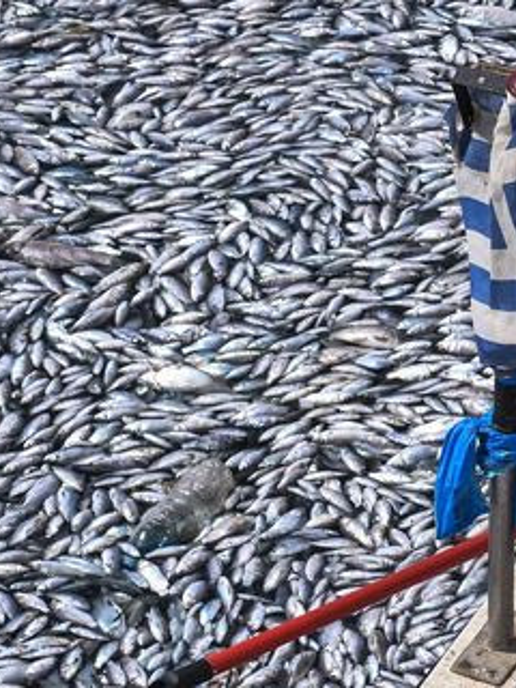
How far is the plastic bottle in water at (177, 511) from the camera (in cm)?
647.7
